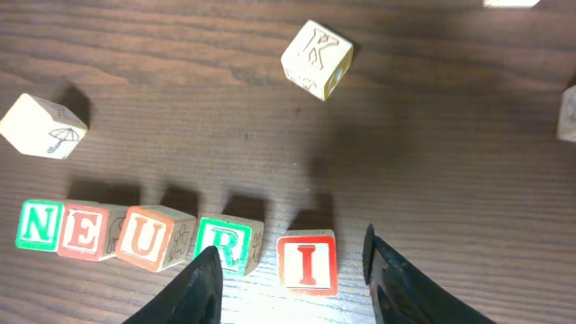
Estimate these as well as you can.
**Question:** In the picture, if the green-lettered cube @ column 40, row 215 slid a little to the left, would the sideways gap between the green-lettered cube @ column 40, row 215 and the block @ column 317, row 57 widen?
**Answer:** Yes.

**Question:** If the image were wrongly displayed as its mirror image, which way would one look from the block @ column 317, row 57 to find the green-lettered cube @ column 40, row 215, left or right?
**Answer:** Right.

